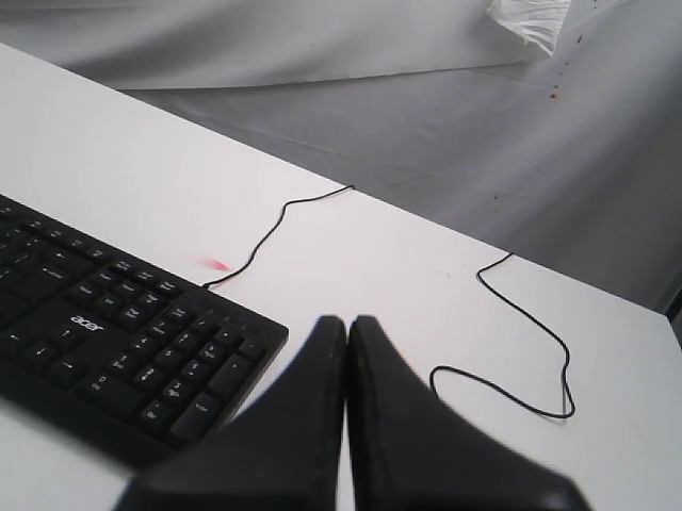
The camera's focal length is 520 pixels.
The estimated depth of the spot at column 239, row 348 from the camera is 0.358 m.
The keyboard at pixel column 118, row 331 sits 0.341 m from the camera.
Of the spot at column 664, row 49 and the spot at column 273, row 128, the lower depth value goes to the spot at column 664, row 49.
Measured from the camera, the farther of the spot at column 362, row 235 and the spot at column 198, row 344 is the spot at column 362, row 235.
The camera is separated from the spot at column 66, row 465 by 0.278 m.
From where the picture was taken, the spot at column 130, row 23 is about 1.222 m away.
